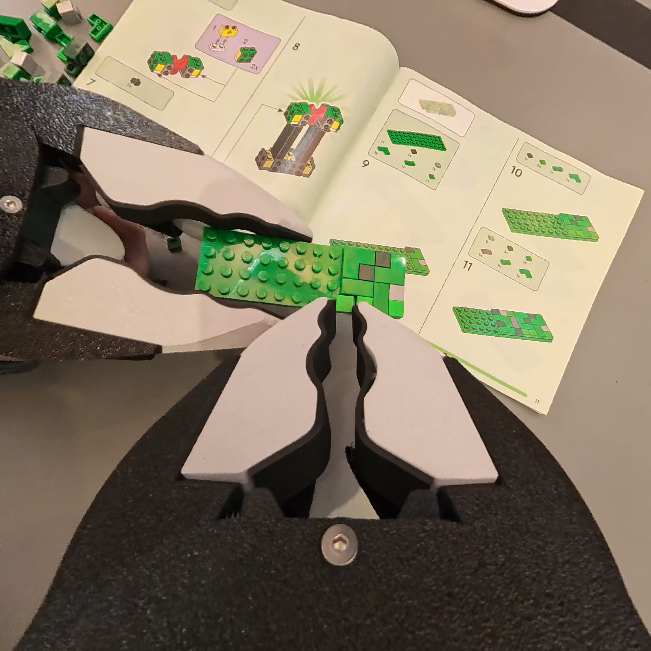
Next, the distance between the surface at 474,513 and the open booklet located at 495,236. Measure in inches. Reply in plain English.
Measured in 3D, the distance from the surface at 474,513 to the open booklet located at 495,236 is 8.1 inches.
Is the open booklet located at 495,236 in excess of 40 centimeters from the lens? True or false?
false
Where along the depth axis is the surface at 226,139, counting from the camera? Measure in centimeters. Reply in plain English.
Seen from the camera, the surface at 226,139 lies at a depth of 21.7 centimeters.
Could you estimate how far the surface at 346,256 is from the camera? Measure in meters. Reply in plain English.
Relative to the camera, the surface at 346,256 sits at a depth of 0.151 meters.
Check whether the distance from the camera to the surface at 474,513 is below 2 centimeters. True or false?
false
